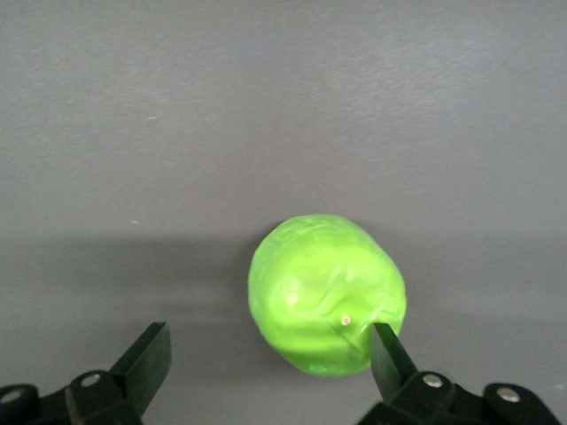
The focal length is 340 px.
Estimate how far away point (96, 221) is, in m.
0.204
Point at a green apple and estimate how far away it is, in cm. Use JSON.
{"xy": [323, 282], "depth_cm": 13.9}
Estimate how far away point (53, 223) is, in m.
0.204
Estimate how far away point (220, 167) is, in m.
0.201
